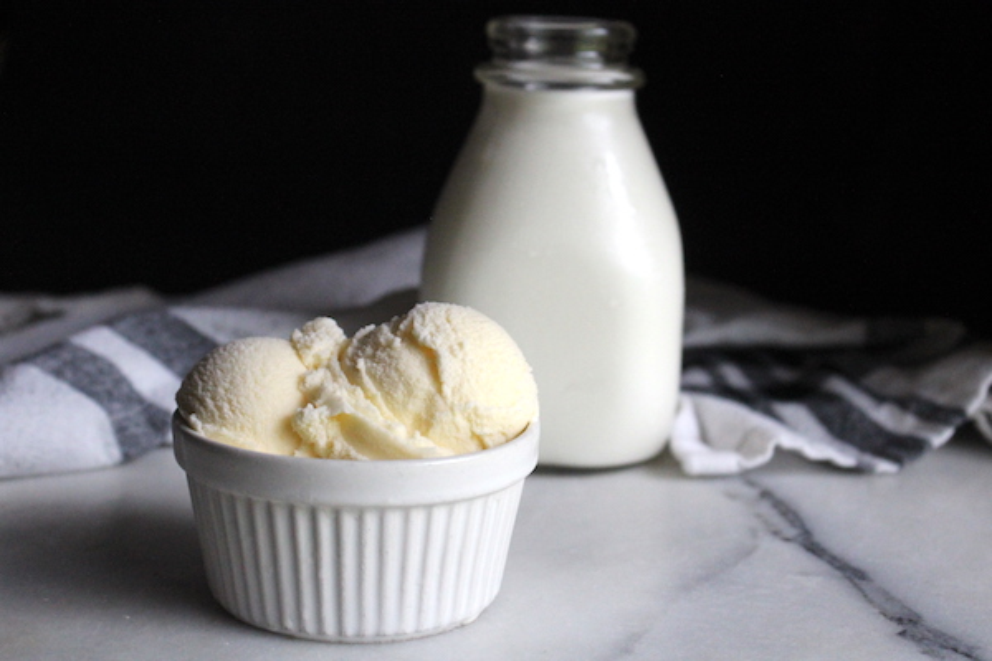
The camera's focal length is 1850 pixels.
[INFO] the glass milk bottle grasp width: 7.7cm.
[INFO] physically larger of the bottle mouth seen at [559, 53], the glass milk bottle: The glass milk bottle.
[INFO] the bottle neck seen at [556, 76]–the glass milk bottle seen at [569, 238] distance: 5.0cm.
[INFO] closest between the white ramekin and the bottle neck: The white ramekin.
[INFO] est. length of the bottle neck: 5.1cm.
